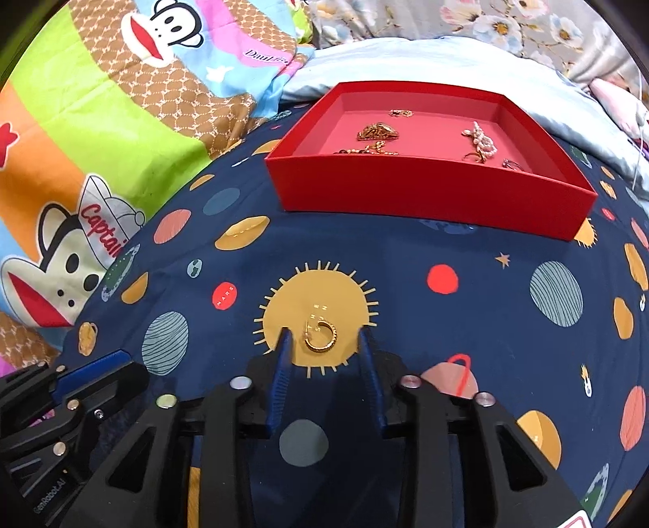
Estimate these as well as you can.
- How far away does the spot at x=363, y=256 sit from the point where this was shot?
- It's roughly 156 mm from the lens.
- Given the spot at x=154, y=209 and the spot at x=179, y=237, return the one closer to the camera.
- The spot at x=179, y=237 is in front.
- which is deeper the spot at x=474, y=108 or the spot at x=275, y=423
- The spot at x=474, y=108, it's more distant.
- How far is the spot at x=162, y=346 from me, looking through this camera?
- Close to 143 mm.
